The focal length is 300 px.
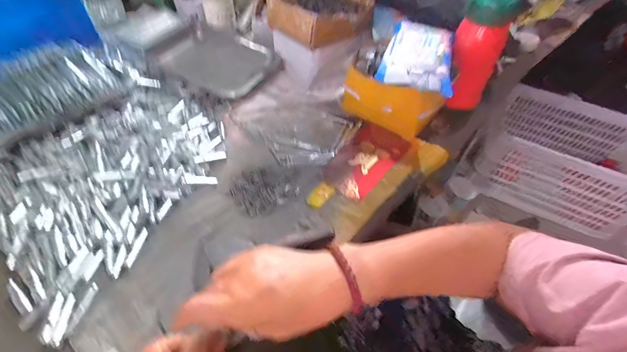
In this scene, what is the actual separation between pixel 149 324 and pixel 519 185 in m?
1.361

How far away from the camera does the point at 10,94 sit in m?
0.452

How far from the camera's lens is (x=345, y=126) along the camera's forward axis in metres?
0.549

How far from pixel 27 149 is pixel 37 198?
8.8 centimetres

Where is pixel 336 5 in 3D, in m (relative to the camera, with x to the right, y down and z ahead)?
(0.047, -0.342, 0.598)

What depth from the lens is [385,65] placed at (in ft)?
1.534

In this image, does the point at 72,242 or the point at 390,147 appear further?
the point at 390,147

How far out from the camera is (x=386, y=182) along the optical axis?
0.469 metres

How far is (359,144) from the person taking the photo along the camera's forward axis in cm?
51.7

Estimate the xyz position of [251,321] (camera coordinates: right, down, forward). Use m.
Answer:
(-0.051, 0.119, 0.243)

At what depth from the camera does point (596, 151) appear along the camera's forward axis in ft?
4.981

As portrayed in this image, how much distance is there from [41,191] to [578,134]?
6.650 ft

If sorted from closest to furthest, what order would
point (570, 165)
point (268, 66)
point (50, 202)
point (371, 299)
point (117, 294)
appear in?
1. point (371, 299)
2. point (117, 294)
3. point (50, 202)
4. point (268, 66)
5. point (570, 165)

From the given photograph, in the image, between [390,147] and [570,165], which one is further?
[570,165]

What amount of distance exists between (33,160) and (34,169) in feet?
0.060

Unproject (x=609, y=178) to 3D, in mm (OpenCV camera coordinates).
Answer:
(1041, 8, 1050)

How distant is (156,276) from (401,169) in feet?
1.260

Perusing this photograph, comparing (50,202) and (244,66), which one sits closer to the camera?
(50,202)

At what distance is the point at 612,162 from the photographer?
61.65 inches

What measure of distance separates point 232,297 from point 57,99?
47.2 centimetres

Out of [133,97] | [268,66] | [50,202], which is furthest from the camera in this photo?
[268,66]

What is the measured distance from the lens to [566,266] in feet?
0.887

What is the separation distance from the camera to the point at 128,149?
17.97 inches
